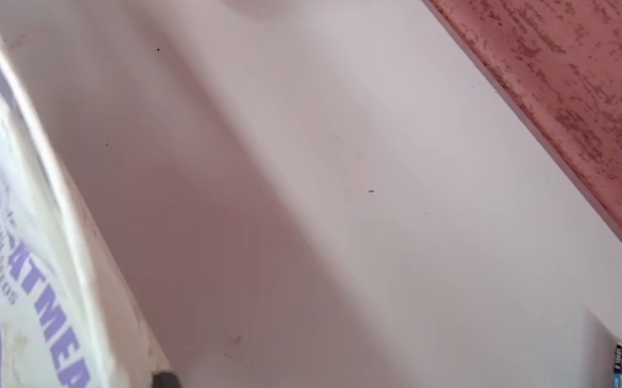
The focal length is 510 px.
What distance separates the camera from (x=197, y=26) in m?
0.392

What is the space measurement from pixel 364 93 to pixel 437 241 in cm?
12.1

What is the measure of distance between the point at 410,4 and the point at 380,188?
192 millimetres

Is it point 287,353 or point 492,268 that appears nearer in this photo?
point 287,353

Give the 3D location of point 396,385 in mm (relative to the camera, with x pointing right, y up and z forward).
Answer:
(48, -114, 391)

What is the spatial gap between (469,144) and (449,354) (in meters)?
0.169

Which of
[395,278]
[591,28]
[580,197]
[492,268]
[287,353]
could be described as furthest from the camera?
[580,197]

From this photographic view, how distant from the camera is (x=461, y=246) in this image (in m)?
0.460

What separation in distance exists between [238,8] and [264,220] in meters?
0.169

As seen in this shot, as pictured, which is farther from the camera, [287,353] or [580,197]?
[580,197]

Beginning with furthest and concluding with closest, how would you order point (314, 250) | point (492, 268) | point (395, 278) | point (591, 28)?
1. point (591, 28)
2. point (492, 268)
3. point (395, 278)
4. point (314, 250)

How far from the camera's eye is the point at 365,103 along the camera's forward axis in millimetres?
457

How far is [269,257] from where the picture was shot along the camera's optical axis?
14.44 inches

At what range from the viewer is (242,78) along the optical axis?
1.313 feet

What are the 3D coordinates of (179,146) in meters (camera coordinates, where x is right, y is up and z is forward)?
(-0.092, 0.030, 0.353)

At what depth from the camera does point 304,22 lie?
0.452 metres

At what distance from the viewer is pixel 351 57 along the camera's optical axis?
46.7cm

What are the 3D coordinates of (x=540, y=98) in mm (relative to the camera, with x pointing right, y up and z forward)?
(204, 90, 568)

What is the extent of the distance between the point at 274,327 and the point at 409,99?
0.230m

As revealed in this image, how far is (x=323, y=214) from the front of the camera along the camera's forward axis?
1.317 feet

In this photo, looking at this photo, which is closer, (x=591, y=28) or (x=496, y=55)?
(x=591, y=28)

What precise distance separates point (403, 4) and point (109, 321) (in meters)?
0.494

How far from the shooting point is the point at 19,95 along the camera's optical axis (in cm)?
8.4
